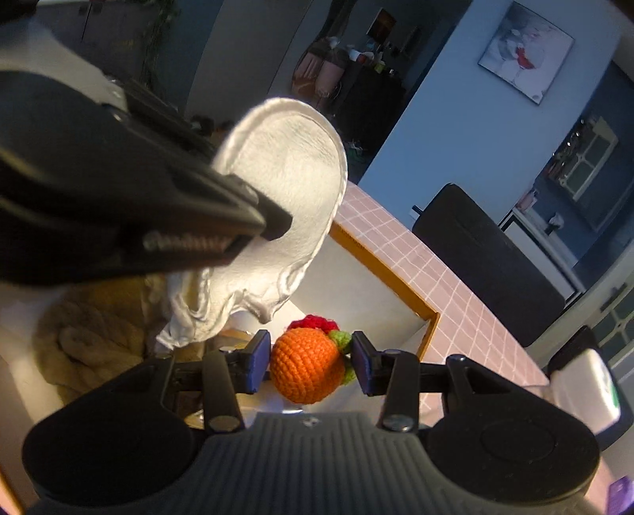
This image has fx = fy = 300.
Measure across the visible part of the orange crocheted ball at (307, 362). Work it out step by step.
Actual size ≈ 3.4 cm
Opposite edges: (275, 386), (334, 343)
Size in pixels = √((334 - 275)² + (386 - 343)²) = 73 px
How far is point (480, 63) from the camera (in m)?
1.23
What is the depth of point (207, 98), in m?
1.84
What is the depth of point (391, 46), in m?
2.68
